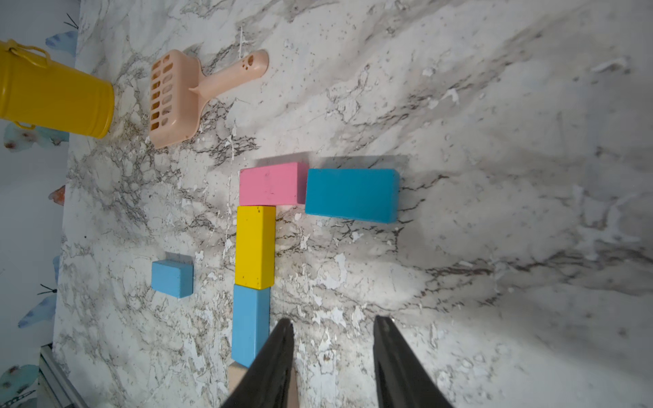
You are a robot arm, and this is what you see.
**nearer the camera? the pink block at (270, 184) or the teal rectangular block at (345, 193)
[a] the teal rectangular block [b] the pink block**
a

**How long is the teal rectangular block at (345, 193) please?
[a] 3.2cm [b] 5.9cm**
b

**Tell me if the yellow block at (255, 220) would slide into a 1.8cm opening without touching the sides.
[a] Yes [b] No**
b

**Quick check: width of the teal rectangular block at (345, 193)?
[a] 10.5cm [b] 2.8cm [c] 5.5cm [d] 20.2cm**
b

**Distance of the teal rectangular block at (345, 193) relative to the pink block at (270, 184)?
[a] 6.4cm [b] 30.6cm [c] 13.9cm**
a

